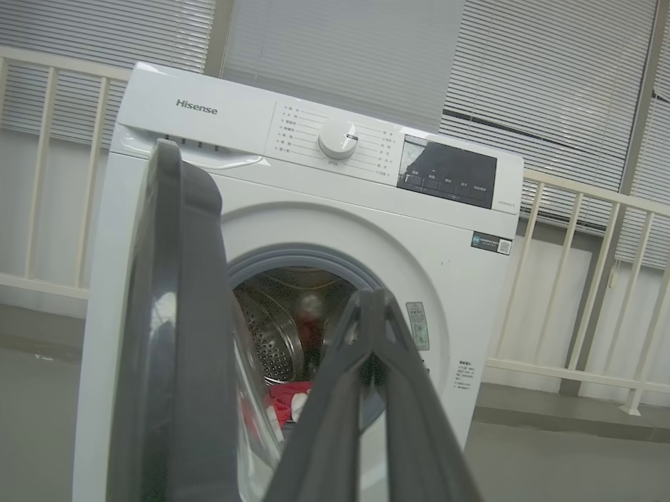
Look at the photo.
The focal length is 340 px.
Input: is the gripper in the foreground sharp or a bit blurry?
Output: a bit blurry
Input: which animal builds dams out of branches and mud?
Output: a beaver
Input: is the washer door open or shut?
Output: the washer door is swung open.
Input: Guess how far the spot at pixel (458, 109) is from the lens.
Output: 4.6 feet.
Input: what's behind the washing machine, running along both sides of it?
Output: a pale railing
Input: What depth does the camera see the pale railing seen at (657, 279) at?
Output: 4.8 feet.
